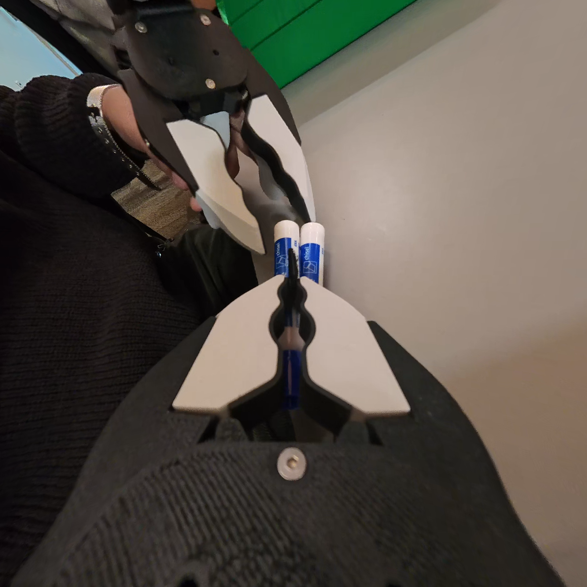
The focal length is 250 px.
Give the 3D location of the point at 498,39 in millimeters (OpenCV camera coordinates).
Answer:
(176, -218, 211)

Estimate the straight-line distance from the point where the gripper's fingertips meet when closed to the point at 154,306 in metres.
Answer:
0.155

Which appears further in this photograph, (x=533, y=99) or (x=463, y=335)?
(x=533, y=99)

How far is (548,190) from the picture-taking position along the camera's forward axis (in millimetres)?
154

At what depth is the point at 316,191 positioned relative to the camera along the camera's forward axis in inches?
8.88

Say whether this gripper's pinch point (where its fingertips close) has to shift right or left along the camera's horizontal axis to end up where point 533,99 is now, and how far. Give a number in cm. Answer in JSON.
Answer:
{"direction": "right", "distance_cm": 17.4}

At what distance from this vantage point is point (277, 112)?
0.175m

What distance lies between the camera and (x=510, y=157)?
0.170 meters

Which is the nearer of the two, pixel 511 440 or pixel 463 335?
pixel 511 440

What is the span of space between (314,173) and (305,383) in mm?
215

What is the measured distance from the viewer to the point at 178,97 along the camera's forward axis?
145 mm

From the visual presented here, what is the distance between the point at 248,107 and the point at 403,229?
0.137 meters

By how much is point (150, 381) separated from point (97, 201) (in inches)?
13.76

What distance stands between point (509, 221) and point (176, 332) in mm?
272

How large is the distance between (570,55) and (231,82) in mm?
247

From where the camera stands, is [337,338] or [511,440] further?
[511,440]

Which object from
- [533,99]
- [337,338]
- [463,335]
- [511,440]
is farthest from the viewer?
[533,99]

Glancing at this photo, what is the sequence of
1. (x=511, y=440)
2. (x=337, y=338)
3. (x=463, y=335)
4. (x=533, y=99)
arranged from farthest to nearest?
(x=533, y=99) > (x=463, y=335) > (x=511, y=440) > (x=337, y=338)

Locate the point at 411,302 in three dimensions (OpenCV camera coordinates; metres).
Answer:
(0.076, 0.006, 0.159)

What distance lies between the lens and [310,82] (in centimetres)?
29.3

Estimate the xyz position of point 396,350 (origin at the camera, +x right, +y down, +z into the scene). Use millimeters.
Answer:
(35, 19, 84)

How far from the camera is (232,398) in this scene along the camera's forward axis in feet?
0.219

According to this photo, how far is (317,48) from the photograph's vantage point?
28.2 cm

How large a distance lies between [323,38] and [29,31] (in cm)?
481.2

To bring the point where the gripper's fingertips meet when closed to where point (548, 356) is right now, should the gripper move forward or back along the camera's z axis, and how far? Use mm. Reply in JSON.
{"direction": "back", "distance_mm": 21}

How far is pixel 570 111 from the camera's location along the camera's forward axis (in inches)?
6.53

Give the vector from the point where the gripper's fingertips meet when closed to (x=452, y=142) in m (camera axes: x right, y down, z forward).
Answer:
(0.123, -0.111, 0.046)
